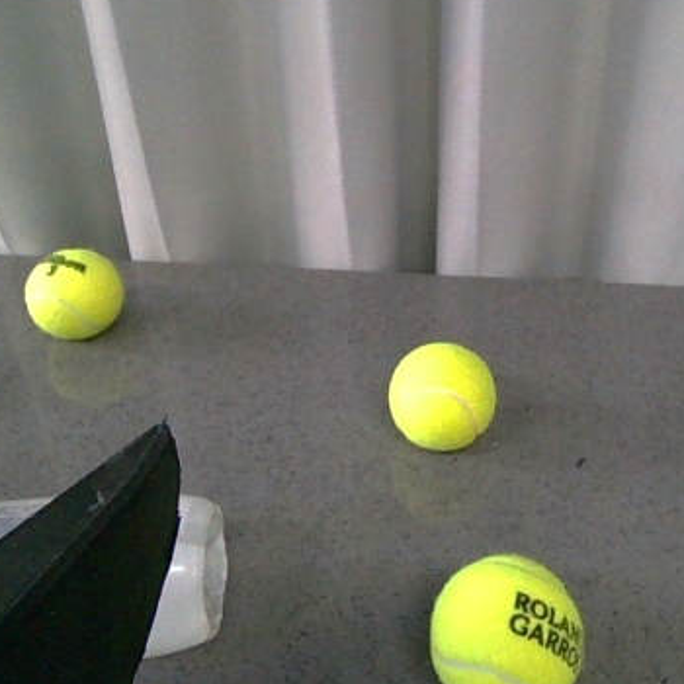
Prompt: Identify whether the tennis ball seen at (507, 620) is left or right of the gripper in the image.
Response: right

Prompt: Ignoring left-right and up-down, how far ahead of the fingers along the tool axis is the tennis ball seen at (507, 620)? A rough figure will do.
Response: 13 cm

Prompt: To have my jaws aim straight at the tennis ball seen at (507, 620), which way in my camera view: up or down?
Response: down

